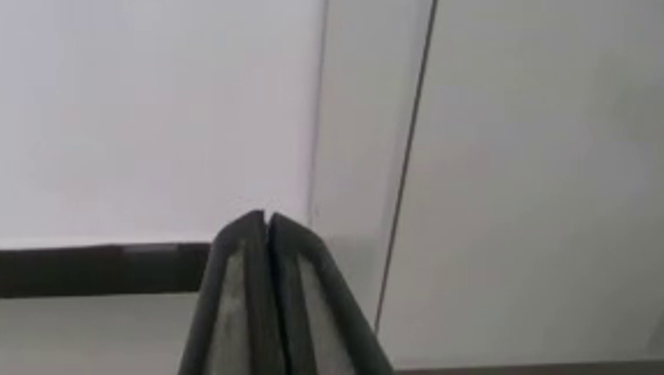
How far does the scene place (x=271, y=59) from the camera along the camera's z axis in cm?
63.8

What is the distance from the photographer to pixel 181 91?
0.635 metres

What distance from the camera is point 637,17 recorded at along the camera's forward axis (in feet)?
1.411

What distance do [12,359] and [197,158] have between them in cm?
24.9

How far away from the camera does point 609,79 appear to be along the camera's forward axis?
44.8 cm

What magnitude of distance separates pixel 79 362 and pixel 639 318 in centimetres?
45.4

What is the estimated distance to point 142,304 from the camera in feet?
2.317

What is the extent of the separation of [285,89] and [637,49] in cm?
29.3

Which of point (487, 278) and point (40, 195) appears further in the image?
point (40, 195)

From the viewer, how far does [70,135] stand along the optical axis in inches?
24.84

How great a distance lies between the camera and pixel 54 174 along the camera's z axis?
0.646 meters

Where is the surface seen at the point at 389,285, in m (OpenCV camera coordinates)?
(0.035, 0.064, 0.498)

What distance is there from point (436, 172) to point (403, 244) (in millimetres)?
52

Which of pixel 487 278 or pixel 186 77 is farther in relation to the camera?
pixel 186 77

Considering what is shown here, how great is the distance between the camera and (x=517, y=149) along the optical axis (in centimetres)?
45.9

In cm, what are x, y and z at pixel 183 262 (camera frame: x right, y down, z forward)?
(-14.5, 7.2, 71.6)

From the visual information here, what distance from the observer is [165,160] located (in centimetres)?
66.3

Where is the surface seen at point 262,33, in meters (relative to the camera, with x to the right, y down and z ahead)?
(-0.059, -0.124, 0.625)

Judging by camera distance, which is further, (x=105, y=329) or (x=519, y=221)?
(x=105, y=329)

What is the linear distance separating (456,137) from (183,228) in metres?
0.336

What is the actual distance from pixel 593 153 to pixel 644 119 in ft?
0.104
